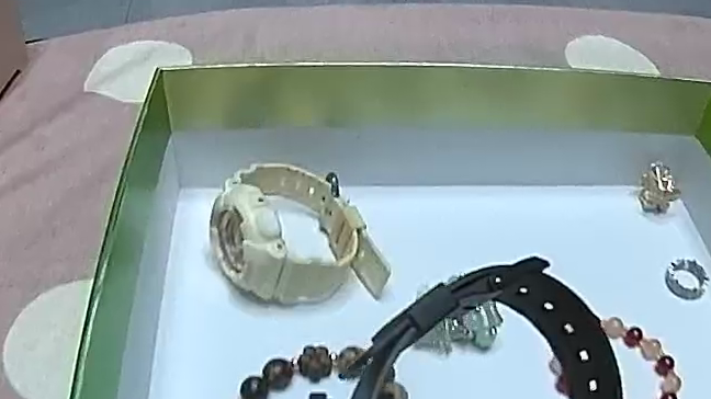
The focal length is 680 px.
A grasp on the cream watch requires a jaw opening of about 0.066 m.
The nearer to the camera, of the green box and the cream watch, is the cream watch.
